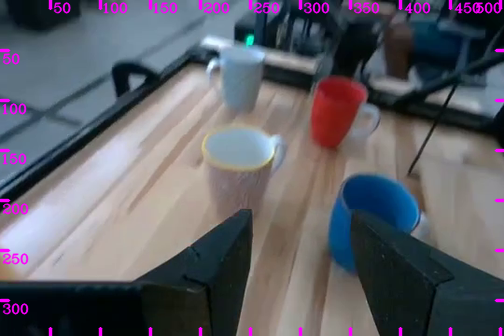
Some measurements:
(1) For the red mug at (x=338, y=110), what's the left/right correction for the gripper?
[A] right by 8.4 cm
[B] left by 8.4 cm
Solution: [A] right by 8.4 cm
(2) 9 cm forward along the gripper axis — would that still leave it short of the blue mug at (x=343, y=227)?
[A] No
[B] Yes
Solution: [B] Yes
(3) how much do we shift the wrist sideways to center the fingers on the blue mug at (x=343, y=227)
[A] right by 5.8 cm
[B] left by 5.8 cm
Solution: [A] right by 5.8 cm
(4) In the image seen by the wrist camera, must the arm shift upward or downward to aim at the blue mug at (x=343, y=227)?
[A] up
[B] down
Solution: [B] down
